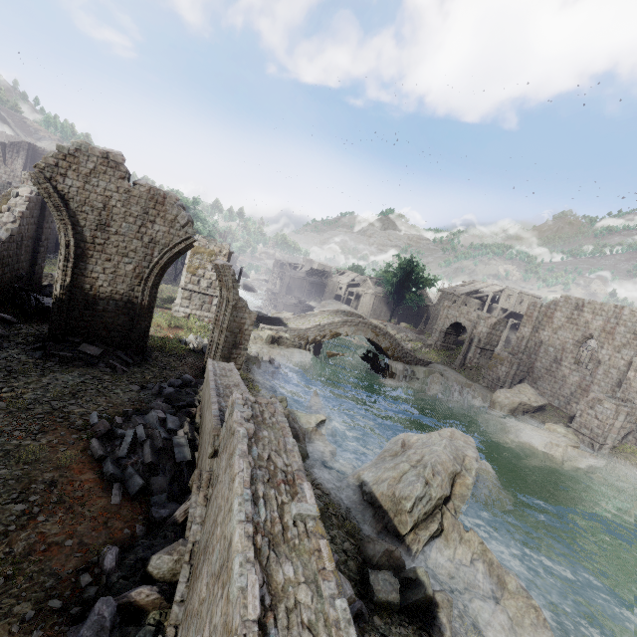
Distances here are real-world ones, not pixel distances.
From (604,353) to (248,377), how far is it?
27.9m

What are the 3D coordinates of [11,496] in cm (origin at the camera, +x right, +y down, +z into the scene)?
(-540, 312, 560)

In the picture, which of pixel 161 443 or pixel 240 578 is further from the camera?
pixel 161 443

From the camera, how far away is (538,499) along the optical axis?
1680 centimetres

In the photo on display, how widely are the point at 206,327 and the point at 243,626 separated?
21612 mm

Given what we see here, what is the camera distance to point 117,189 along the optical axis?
11750 mm

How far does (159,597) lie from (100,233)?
11939mm

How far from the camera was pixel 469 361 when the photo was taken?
3659cm

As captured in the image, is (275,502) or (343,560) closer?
(275,502)

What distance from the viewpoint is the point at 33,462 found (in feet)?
21.5

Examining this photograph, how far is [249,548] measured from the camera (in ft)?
8.63

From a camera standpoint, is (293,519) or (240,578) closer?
(240,578)

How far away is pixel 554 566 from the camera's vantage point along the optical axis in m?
12.3

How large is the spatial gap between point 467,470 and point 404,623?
634 centimetres

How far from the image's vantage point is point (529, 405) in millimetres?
26203

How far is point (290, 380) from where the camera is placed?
74.1 ft

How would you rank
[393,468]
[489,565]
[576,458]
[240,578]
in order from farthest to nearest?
1. [576,458]
2. [393,468]
3. [489,565]
4. [240,578]

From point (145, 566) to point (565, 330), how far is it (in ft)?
113

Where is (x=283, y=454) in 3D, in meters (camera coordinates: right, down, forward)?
(-0.46, 1.77, 4.15)

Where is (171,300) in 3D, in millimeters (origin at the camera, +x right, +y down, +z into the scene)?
(-12208, -1531, 26484)

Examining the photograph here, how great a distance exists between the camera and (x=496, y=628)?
767cm

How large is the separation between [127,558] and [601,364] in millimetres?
32932

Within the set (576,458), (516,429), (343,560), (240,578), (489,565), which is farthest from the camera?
(516,429)
